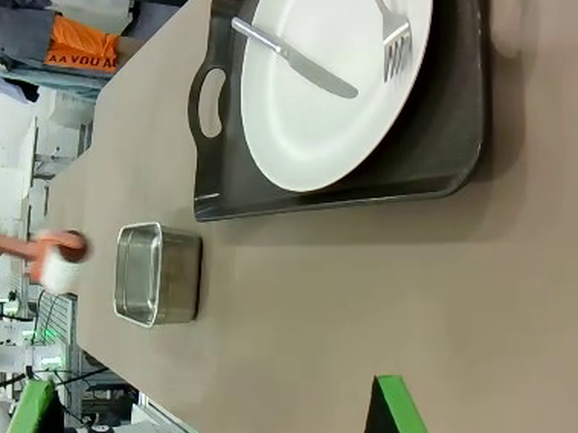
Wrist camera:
Query: What distance separates point x=571, y=221 from the camera?
(A) 28 centimetres
(B) 12 centimetres
(C) 18 centimetres
Result: (A) 28 centimetres
Query: closest to cam between point x=8, y=378 and point x=459, y=346?
(A) point x=459, y=346
(B) point x=8, y=378
Result: (A) point x=459, y=346
Query: Depth reading at point x=363, y=188?
(A) 71 centimetres
(B) 25 centimetres
(C) 42 centimetres
(D) 15 centimetres
Result: (C) 42 centimetres
Query: What's the distance to point x=353, y=145 from the camera position?
(A) 41 centimetres
(B) 28 centimetres
Result: (A) 41 centimetres
Query: What depth does the camera see point x=72, y=351 at?
(A) 324 centimetres
(B) 200 centimetres
Result: (B) 200 centimetres
Query: In this picture, how far from the camera is point x=529, y=176?
(A) 63 centimetres
(B) 15 centimetres
(C) 30 centimetres
Result: (C) 30 centimetres
Query: In three-dimensional space, how far apart are point x=571, y=221 and point x=459, y=346?
(A) 11 centimetres
(B) 21 centimetres
(C) 43 centimetres
(D) 5 centimetres
Result: (A) 11 centimetres
Query: Point x=363, y=188 from point x=529, y=176, distance?
(A) 9 centimetres
(B) 14 centimetres
Result: (B) 14 centimetres
